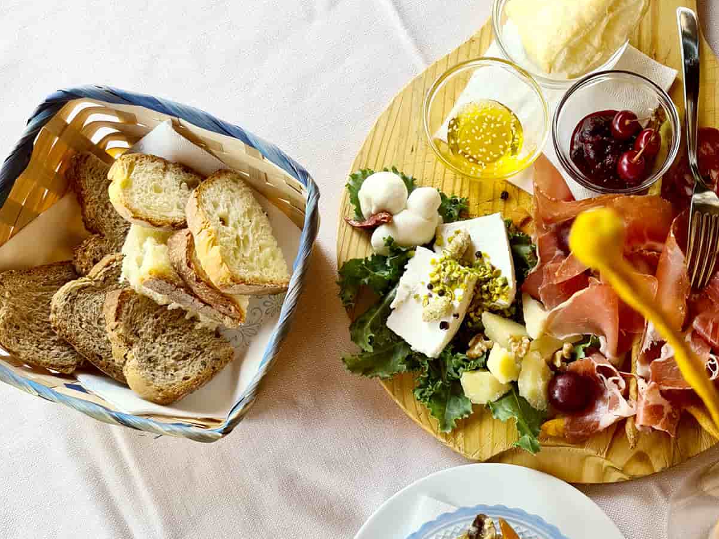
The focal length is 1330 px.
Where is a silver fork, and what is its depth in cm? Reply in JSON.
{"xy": [701, 193], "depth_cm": 82.1}
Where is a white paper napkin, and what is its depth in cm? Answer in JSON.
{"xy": [553, 95], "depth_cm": 86.1}
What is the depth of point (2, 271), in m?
0.812
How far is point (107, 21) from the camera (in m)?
0.904
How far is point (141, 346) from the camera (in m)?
0.805
